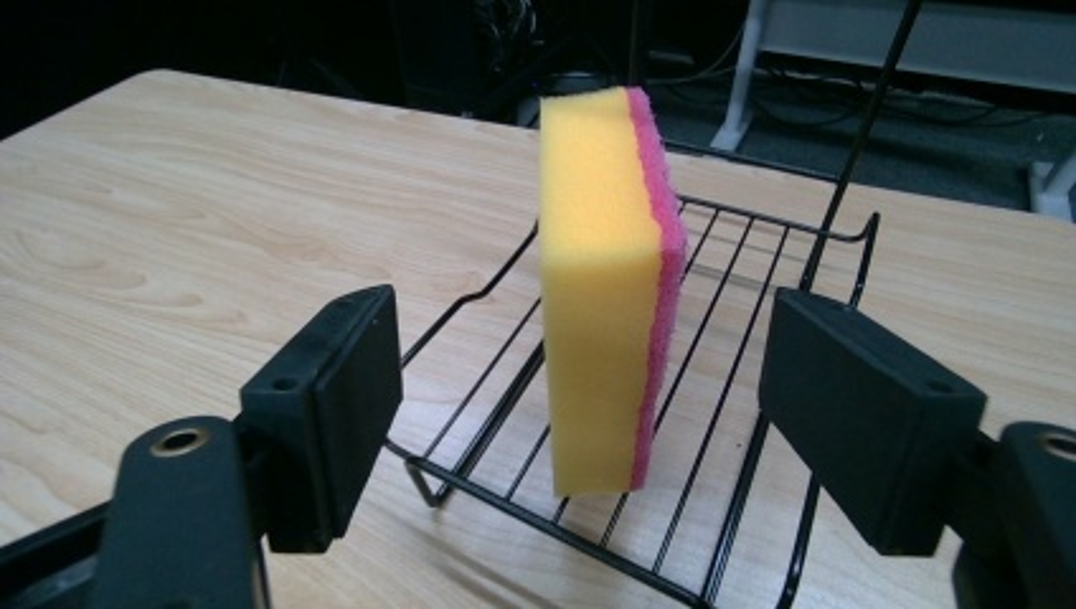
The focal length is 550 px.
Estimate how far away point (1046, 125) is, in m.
1.55
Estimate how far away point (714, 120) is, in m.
1.63
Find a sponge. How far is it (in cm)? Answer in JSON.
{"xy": [610, 227], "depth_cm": 11.4}
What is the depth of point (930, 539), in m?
0.07
